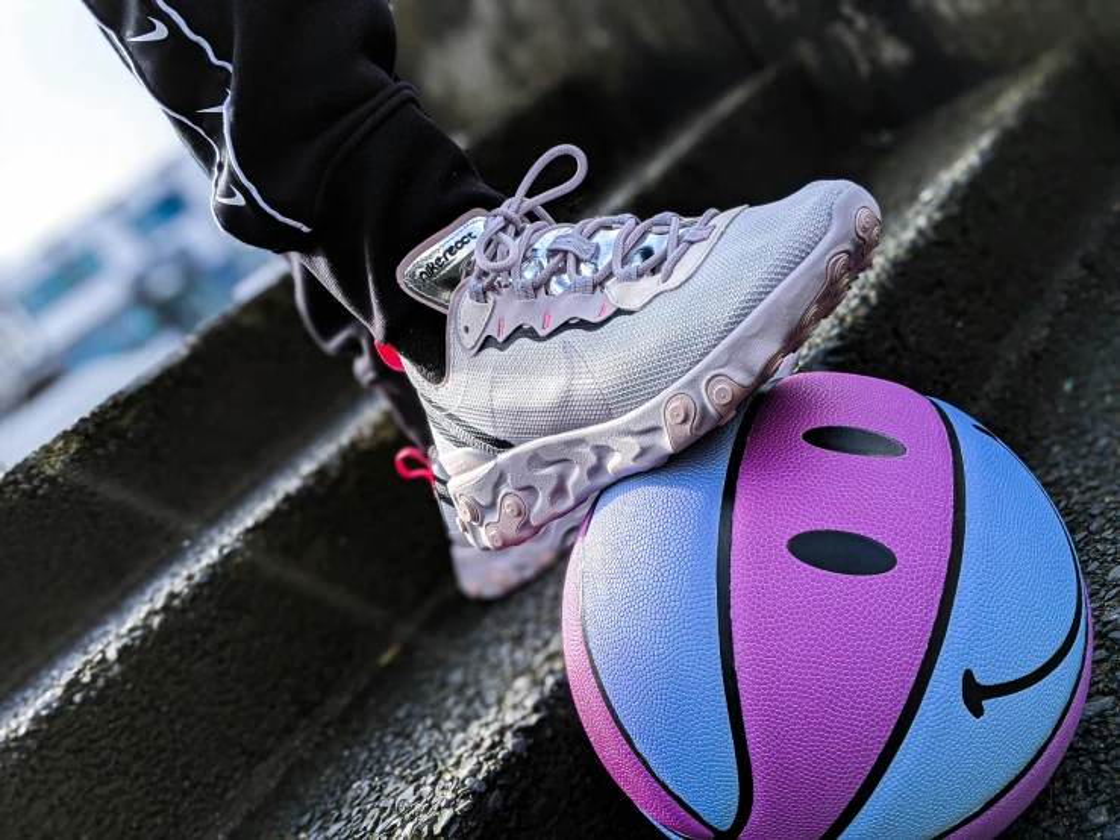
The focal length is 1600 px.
> How far off is the rubber outsole @ [678, 407] from whoever took this picture, in meters?
roughly 0.801 meters
> Looking at this photo, what's the depth of the surface at [597, 385], in meters?
roughly 0.829 meters
> From the camera, how far is the mesh upper @ [631, 338], in meters?
roughly 0.823 meters
> For this image, determine the depth of the blue panel of basketball @ [667, 622]. Give it in meters.
roughly 0.778 meters
> How far is the gray sneaker @ [611, 337] from me, looking through this camera, in meters?
roughly 0.830 meters
> What's the depth to the surface at [829, 529], in meters?
roughly 0.767 meters
> If I'm looking through this camera, how far away is the surface at [1031, 431], in meters?
roughly 1.108 meters
